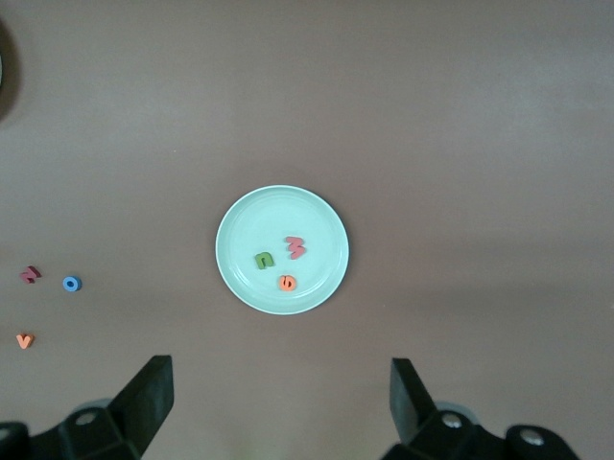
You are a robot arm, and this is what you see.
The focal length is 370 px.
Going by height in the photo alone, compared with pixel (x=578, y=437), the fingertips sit higher.
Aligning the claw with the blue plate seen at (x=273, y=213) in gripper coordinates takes 3.9 centimetres left and 4.1 centimetres up.
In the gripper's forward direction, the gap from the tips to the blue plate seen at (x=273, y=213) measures 40.2 centimetres.
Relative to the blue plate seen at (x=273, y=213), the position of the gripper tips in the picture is lower.
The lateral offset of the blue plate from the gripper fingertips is 3.9 centimetres left.
